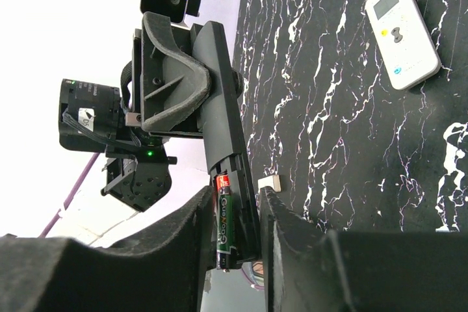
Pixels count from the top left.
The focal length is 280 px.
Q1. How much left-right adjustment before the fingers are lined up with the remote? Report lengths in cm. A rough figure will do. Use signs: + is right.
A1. 18

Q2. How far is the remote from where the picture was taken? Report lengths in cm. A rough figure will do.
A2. 30

